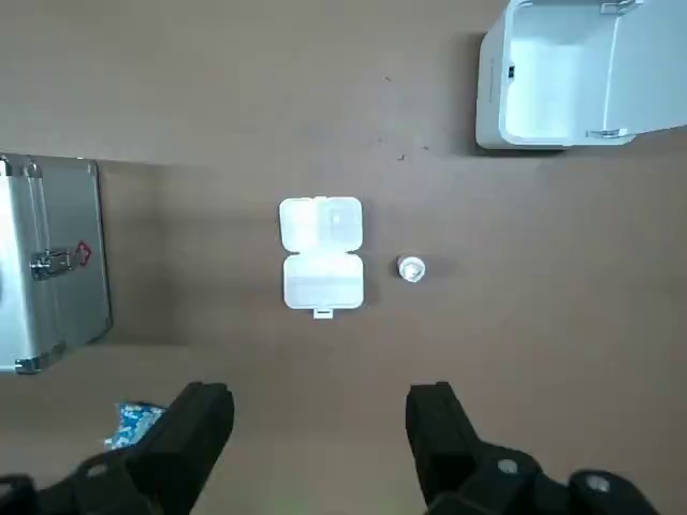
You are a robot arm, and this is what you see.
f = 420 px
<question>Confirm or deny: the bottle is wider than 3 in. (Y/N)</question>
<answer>N</answer>
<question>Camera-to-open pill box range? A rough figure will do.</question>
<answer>about 23 in</answer>
